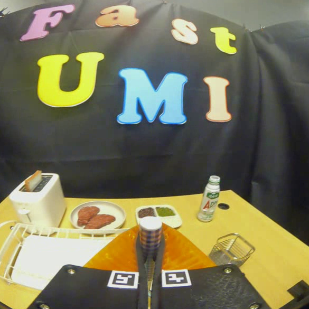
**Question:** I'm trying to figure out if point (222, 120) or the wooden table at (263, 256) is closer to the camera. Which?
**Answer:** The wooden table at (263, 256) is in front.

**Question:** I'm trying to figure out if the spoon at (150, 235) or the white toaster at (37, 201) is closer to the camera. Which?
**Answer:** The spoon is in front.

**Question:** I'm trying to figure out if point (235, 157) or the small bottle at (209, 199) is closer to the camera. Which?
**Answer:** The small bottle at (209, 199) is in front.

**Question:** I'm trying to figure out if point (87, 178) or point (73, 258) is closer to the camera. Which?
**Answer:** Point (73, 258) is in front.

